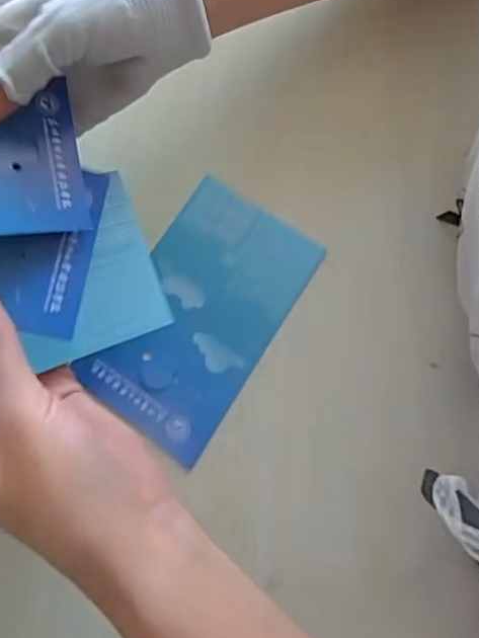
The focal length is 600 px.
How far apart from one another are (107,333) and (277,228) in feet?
0.382

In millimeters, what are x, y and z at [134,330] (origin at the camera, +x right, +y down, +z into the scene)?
(-50, 4, 278)

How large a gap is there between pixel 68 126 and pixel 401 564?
10.19 inches

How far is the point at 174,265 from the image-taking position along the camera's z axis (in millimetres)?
330

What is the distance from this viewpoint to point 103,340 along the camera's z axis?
27.1 centimetres

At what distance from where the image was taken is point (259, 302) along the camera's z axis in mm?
332

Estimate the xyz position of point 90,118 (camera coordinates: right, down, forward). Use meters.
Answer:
(-0.076, -0.101, 0.283)

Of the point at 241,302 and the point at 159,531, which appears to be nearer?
the point at 159,531

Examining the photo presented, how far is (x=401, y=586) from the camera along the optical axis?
1.065ft

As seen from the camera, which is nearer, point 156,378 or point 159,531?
point 159,531

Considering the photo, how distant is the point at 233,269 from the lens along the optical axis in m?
0.333

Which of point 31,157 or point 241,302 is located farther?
point 241,302

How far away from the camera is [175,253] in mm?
330

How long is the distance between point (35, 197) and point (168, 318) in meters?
0.084

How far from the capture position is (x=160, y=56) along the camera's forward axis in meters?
0.261

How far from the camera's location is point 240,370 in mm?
326

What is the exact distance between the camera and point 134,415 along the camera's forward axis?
0.318m

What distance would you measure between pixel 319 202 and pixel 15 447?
213 mm

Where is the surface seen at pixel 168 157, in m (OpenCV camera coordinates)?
(-0.041, -0.092, 0.327)

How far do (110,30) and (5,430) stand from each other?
16.5 centimetres

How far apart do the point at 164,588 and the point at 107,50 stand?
0.206m
